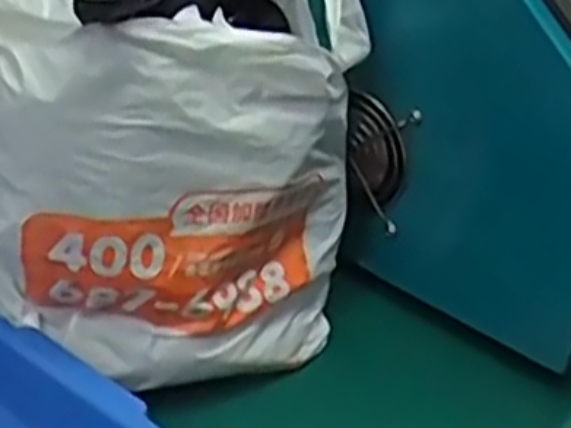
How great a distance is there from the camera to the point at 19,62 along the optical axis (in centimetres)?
42.0

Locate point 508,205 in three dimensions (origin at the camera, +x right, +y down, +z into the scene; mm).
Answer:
(132, -5, 557)

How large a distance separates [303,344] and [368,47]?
0.584 ft

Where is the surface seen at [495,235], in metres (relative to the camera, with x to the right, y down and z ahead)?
(0.127, 0.013, 0.571)

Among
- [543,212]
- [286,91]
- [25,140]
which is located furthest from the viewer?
[543,212]

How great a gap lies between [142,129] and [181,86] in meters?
0.027

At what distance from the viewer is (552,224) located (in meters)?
0.544

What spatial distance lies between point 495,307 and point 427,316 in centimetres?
5.0

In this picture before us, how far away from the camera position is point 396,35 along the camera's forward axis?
55.7cm

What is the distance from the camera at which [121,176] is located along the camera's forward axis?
446 millimetres

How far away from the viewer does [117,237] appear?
1.486ft

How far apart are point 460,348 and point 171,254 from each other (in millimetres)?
222

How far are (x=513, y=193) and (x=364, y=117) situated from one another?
0.104 m

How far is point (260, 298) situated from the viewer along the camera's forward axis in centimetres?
52.4

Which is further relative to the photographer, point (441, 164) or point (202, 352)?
point (441, 164)

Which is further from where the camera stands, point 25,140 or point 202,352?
point 202,352

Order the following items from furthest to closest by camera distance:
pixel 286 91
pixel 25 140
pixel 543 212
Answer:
pixel 543 212, pixel 286 91, pixel 25 140

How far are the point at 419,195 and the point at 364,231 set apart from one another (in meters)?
0.050

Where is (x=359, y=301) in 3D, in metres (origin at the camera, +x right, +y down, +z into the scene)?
(0.050, 0.058, 0.631)

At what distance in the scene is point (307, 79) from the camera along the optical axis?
47.9cm

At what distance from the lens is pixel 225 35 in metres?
0.445

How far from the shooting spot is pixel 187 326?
500 millimetres
